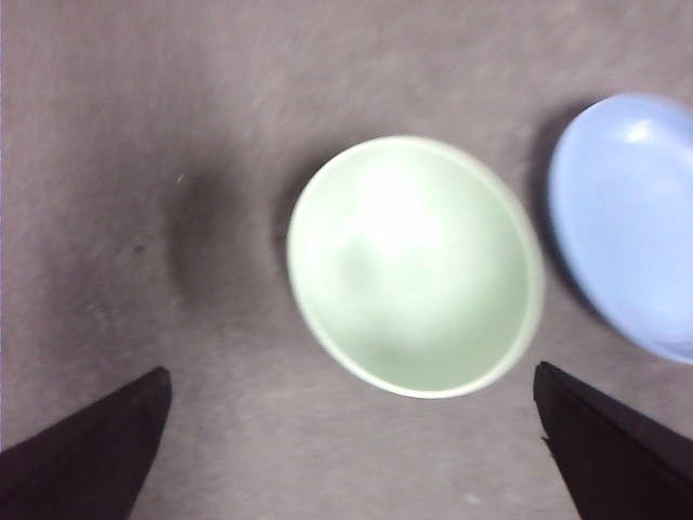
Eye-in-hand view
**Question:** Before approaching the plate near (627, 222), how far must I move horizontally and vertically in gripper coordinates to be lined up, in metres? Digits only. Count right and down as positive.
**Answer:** (0.197, 0.029)

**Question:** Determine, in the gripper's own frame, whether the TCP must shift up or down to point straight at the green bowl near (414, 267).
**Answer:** down

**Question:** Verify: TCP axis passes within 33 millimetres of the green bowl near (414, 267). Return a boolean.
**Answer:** false

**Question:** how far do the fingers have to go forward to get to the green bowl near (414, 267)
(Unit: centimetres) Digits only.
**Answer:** 18.4

